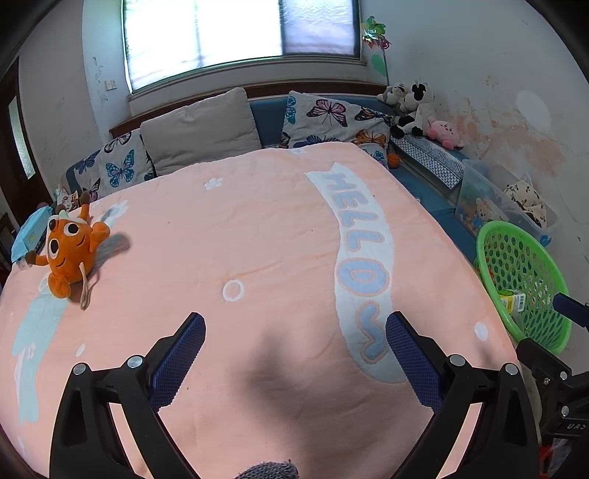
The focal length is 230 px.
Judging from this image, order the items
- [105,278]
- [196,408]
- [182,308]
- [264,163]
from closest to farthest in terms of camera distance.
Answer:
[196,408], [182,308], [105,278], [264,163]

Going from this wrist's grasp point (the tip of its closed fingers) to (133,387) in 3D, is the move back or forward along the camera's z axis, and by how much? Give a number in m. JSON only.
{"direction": "back", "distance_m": 0.082}

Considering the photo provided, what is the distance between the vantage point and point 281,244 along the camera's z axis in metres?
0.285

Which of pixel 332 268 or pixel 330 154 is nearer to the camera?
pixel 332 268

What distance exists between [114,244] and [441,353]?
0.454 m

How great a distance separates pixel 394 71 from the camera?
3.543 feet

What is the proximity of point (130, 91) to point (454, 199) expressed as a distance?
8.017 feet

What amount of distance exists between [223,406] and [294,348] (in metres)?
0.083

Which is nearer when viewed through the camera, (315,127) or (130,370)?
(130,370)

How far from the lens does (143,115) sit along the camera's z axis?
108.6cm

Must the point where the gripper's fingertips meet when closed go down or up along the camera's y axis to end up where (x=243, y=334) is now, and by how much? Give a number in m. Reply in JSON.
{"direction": "down", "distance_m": 0.044}

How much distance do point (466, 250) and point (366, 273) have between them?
0.674m

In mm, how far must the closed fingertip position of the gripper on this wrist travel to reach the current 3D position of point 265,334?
86

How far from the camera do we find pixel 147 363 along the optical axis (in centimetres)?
6.4

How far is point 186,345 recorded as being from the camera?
87 mm

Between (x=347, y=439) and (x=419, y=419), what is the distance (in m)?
0.064

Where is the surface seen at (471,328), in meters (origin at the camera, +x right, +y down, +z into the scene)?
(0.193, 0.084, 0.180)

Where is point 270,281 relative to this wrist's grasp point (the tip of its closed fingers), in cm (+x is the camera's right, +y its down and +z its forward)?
(-2.5, -0.1, 11.4)

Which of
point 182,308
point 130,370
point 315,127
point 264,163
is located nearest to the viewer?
point 130,370

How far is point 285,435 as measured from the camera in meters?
0.134

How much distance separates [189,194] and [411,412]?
467 mm

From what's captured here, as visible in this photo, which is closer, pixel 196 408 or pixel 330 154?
pixel 196 408

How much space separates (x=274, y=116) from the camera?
104.6 centimetres

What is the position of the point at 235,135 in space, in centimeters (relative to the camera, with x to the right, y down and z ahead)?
(-28.7, -56.1, 98.1)

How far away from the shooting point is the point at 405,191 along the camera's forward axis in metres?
0.365

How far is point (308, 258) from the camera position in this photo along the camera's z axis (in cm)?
26.6

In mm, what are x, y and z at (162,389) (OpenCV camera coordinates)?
(-48, 50, 61)
